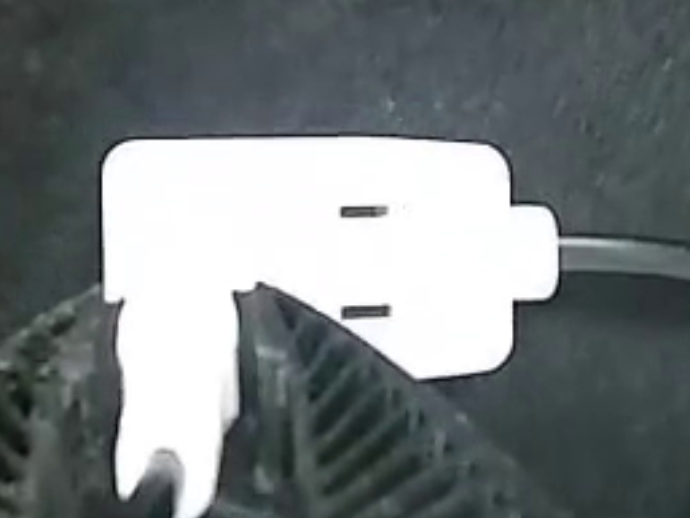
Operator: Compare the spot at (157, 119) with the small white plug seen at (178, 411): which one is closer to the camera?
Robot: The small white plug seen at (178, 411).
Operator: The white outlet socket seen at (328, 240) or the spot at (76, 390), farther from camera?
Robot: The white outlet socket seen at (328, 240).
Operator: Does the camera see the spot at (382, 127) from a shorter distance than the spot at (165, 315)?
Robot: No.
